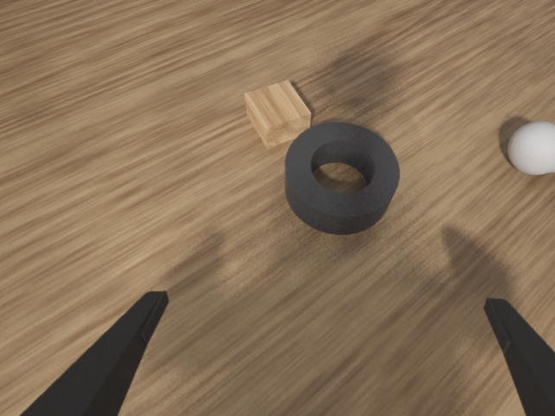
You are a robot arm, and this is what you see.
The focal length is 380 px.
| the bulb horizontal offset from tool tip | 0.118 m right. |
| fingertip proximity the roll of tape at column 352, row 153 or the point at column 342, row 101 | The roll of tape. |
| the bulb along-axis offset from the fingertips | 0.093 m. |
